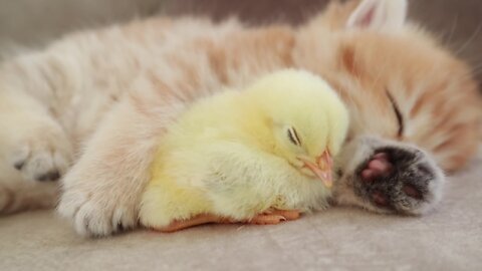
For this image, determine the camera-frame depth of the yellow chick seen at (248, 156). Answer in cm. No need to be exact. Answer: 25 centimetres
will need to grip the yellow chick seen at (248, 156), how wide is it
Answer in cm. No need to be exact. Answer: 4 centimetres
